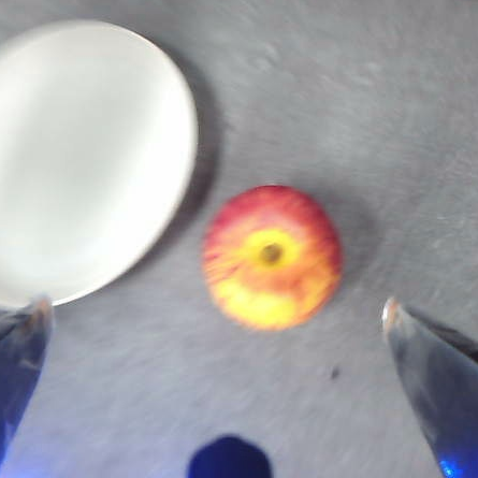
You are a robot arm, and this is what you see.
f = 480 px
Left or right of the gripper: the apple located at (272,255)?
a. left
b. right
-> b
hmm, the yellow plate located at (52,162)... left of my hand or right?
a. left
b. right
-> a
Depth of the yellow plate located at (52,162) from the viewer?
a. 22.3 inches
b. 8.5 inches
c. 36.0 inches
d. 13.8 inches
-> d
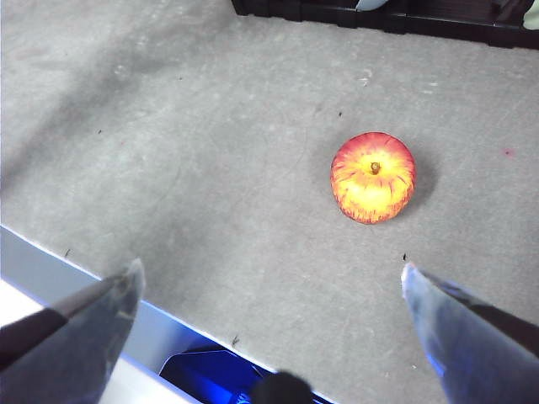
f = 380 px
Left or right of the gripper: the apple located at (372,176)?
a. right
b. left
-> a
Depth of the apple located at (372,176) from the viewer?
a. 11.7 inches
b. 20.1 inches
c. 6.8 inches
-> a
